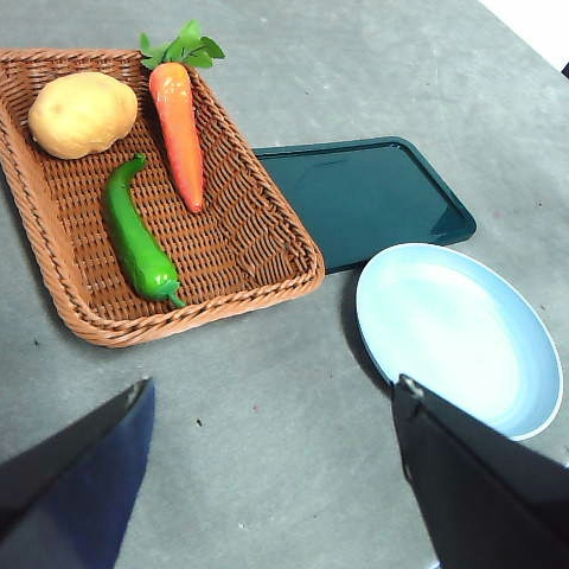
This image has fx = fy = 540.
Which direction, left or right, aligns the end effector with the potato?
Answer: Left
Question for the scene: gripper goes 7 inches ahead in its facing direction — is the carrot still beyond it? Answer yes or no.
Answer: Yes
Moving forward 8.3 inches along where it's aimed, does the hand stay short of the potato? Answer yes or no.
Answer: Yes
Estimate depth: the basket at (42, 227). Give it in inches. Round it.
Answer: Around 14 inches
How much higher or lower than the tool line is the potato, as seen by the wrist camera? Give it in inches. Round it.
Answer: Up 2 inches
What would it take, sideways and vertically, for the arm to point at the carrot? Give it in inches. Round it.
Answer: Left 3 inches, up 1 inch
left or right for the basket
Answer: Left
